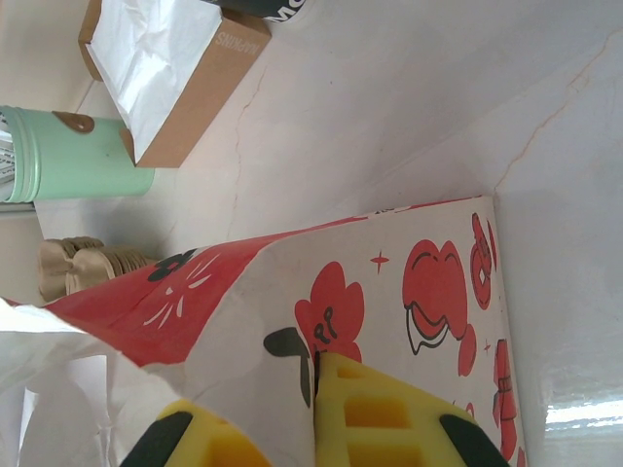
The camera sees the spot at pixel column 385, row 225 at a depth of 13.2 centimetres.
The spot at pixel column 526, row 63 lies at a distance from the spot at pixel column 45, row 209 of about 87.8 centimetres.
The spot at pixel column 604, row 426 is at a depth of 23.6 centimetres.
